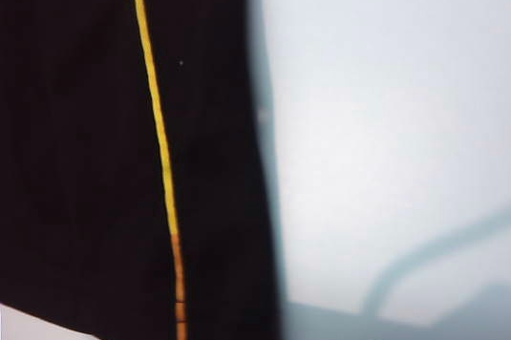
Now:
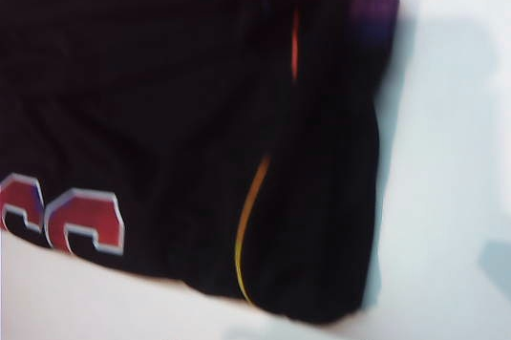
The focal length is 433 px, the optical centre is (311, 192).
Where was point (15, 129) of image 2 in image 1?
out of view
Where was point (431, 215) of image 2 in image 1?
out of view
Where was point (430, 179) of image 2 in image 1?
out of view
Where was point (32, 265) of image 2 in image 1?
out of view
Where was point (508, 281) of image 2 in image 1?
out of view
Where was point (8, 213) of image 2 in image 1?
out of view
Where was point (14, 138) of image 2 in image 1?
out of view
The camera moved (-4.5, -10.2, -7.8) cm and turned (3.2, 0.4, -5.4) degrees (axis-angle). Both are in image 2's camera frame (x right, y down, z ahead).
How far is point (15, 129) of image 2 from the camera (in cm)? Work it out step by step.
Same point in image 1: out of view, so can't triangulate
Depth by eye ~ 33.1 cm
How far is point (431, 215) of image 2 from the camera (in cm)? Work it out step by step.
Same point in image 1: out of view, so can't triangulate
Depth by eye ~ 18.1 cm
